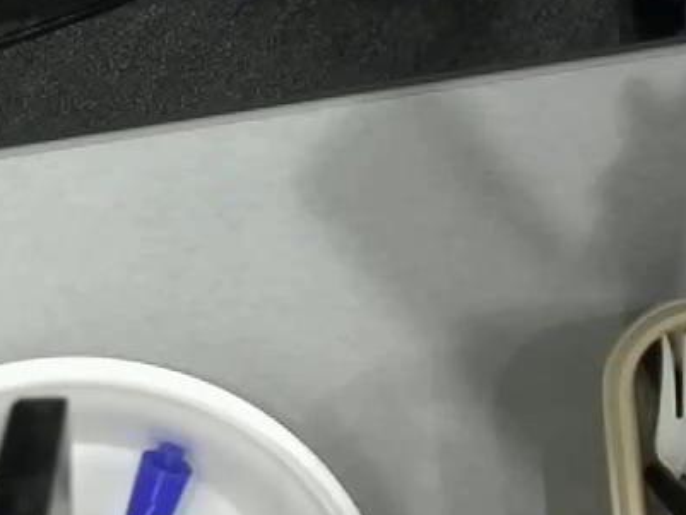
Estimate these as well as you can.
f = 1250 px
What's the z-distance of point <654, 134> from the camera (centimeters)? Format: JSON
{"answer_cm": 44.9}
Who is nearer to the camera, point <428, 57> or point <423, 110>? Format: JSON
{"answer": "point <423, 110>"}
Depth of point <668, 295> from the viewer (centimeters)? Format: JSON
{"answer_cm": 46.1}
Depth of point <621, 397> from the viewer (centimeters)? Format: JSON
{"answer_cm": 41.0}
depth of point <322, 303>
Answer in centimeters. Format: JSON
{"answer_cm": 43.8}
